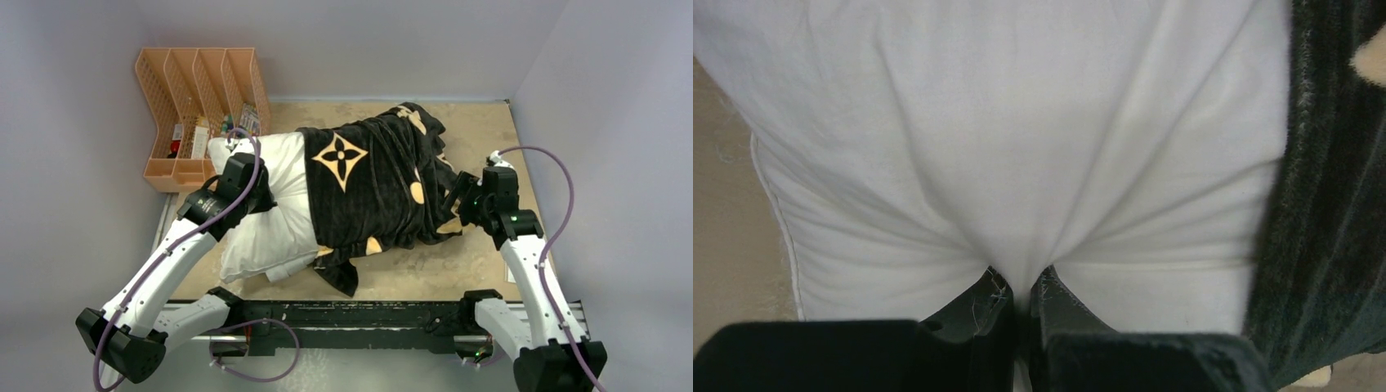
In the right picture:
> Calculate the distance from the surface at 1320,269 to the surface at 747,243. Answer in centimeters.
40.1 cm
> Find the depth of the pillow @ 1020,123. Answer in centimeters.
12.4 cm
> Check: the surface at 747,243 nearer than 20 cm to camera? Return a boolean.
false
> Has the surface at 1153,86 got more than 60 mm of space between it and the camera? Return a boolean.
true
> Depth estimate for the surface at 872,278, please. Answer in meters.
0.145 m
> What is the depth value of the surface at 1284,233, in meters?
0.147 m
